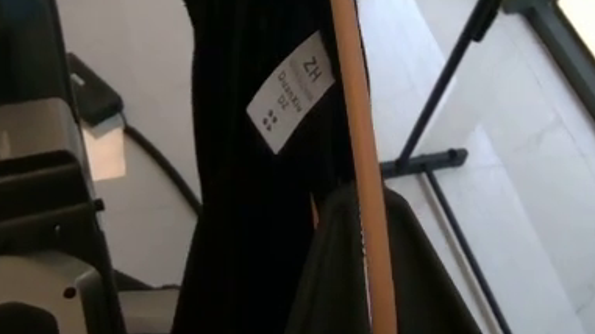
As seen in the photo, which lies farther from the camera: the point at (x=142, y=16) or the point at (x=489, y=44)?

the point at (x=489, y=44)

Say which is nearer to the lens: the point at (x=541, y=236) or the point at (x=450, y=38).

the point at (x=541, y=236)

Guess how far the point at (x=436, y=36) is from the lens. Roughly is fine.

1.7 m

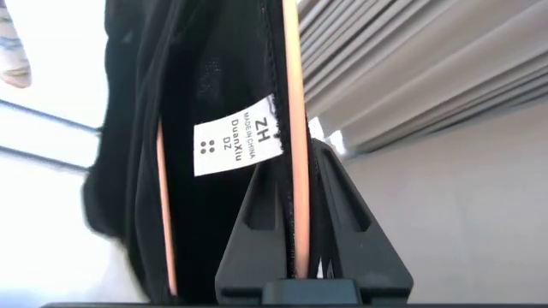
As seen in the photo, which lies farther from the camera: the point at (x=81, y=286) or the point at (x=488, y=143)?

the point at (x=488, y=143)

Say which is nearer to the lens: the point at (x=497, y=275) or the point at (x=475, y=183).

the point at (x=497, y=275)

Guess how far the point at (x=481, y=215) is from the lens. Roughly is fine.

1.0 m

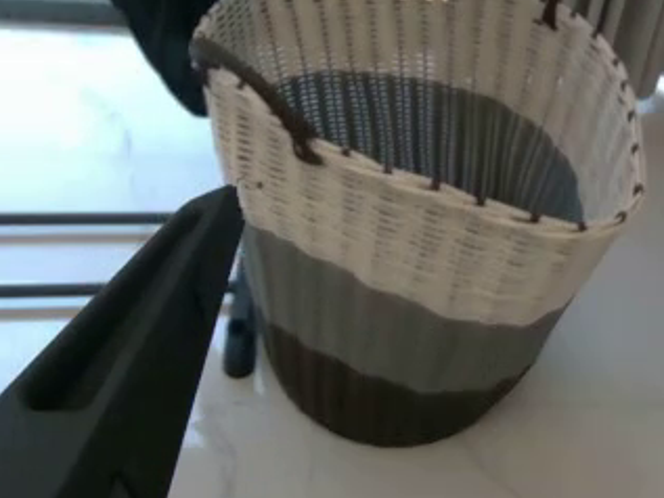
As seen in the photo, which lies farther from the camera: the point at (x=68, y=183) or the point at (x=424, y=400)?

the point at (x=68, y=183)

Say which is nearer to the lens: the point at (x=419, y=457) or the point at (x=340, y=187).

the point at (x=340, y=187)

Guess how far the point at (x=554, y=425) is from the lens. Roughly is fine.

0.9 m

